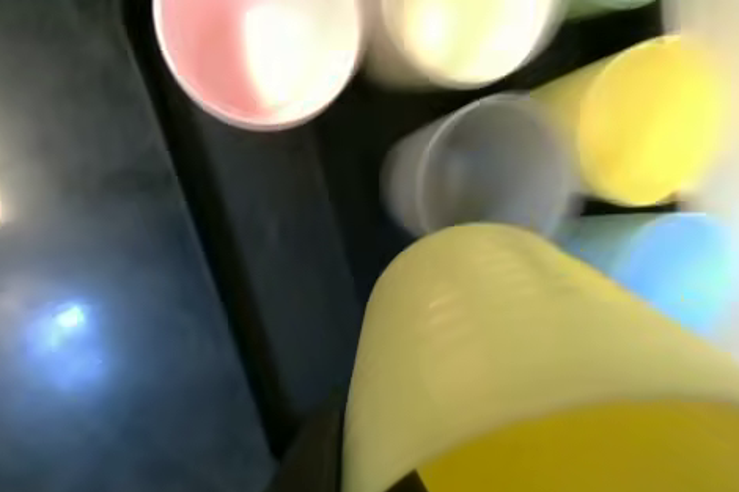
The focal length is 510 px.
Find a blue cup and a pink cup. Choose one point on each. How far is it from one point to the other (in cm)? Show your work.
Blue cup: pixel (667, 268), depth ≈ 26.6 cm
Pink cup: pixel (258, 55), depth ≈ 20.9 cm
Offset in the image plane ≈ 22.5 cm
Depth offset = 26.6 - 20.9 = 5.7 cm
Distance = √(offset in the image plane² + depth offset²) = √(22.5² + 5.7²) = 23.2 cm
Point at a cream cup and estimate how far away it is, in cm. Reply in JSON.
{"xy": [455, 33], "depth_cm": 21.9}
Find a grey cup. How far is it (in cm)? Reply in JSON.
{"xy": [478, 164], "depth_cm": 25.7}
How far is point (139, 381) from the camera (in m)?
0.289
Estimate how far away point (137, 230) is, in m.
0.274
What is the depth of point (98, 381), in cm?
28.3
